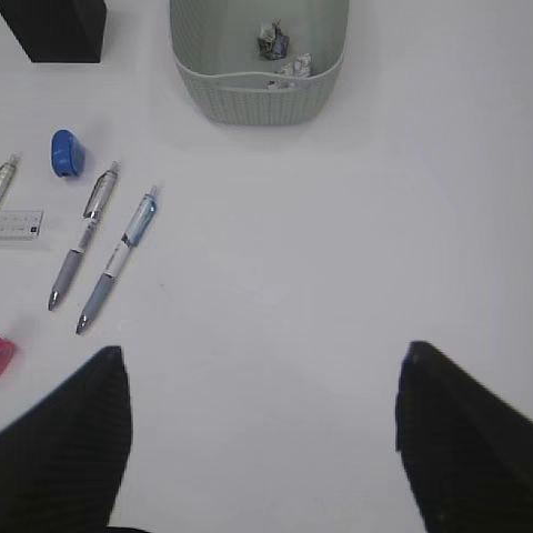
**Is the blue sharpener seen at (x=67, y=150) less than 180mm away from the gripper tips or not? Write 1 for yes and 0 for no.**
0

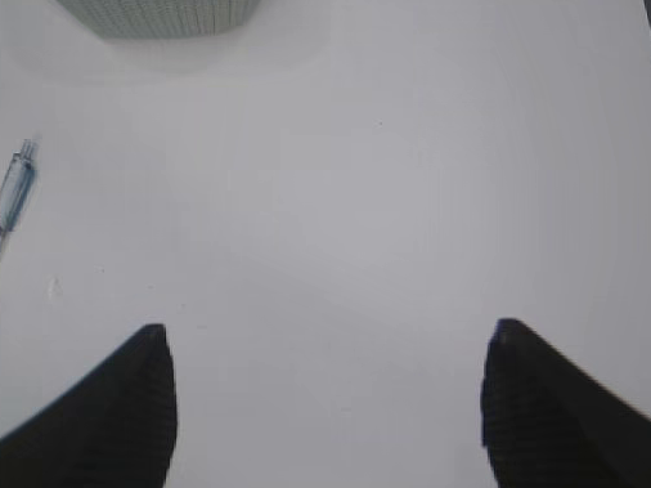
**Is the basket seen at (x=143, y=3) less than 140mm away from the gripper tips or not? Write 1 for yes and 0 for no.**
0

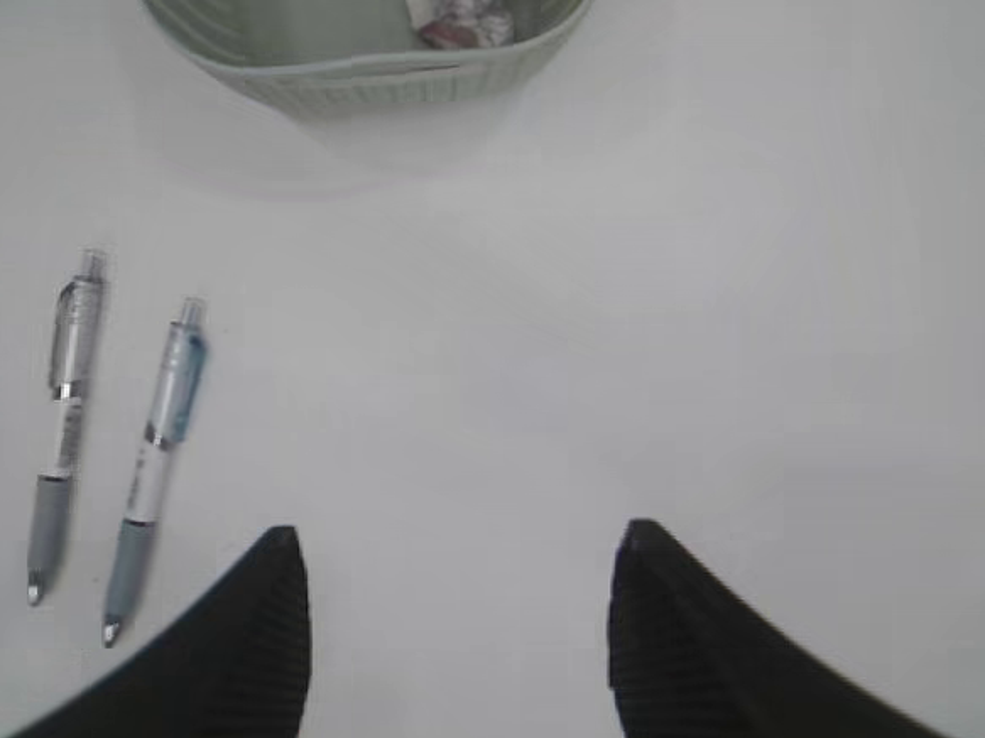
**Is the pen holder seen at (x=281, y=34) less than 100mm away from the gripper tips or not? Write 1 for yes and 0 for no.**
0

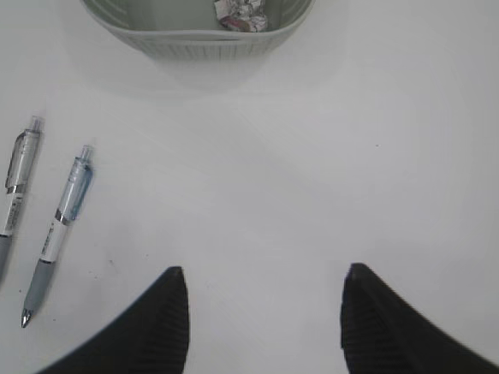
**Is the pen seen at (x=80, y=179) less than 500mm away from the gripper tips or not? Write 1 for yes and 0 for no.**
1

